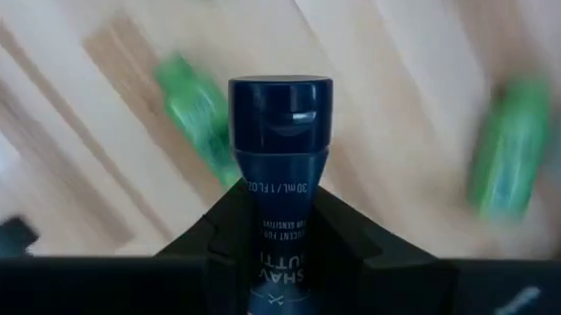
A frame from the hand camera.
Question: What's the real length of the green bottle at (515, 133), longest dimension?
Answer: 10.2 cm

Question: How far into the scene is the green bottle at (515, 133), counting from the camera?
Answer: 21.6 cm

